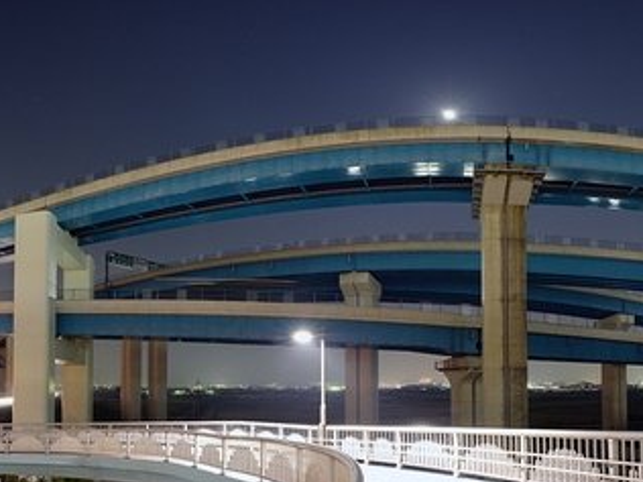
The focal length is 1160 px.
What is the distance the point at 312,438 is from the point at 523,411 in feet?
54.2

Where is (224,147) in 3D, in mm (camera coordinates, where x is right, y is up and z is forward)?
(-4337, 4192, 51575)

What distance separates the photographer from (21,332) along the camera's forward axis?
175 feet

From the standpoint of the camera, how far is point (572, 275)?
76.3m

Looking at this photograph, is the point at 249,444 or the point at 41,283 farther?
the point at 41,283

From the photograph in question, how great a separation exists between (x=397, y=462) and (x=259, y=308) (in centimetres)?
2921

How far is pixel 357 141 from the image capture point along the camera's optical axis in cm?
4862

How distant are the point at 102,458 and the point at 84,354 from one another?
30.6 m

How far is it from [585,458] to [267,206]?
127ft

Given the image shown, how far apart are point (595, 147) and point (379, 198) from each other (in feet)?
38.9

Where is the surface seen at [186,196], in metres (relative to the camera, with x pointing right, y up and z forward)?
(-6.27, 2.07, 53.16)

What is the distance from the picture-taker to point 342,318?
2149 inches

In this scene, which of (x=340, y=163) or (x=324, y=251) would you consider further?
(x=324, y=251)

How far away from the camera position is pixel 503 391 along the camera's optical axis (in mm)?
46259

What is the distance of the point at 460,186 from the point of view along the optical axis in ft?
173

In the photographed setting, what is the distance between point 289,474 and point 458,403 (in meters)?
36.2

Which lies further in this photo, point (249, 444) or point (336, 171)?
point (336, 171)

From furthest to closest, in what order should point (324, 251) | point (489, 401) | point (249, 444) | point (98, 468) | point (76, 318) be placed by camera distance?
point (324, 251), point (76, 318), point (489, 401), point (98, 468), point (249, 444)

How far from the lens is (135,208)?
55.0 m

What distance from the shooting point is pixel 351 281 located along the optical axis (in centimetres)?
7517

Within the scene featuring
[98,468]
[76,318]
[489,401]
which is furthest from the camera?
[76,318]

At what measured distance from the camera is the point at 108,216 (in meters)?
55.9

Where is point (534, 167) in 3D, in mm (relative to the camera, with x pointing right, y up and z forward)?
(8522, 2953, 47491)
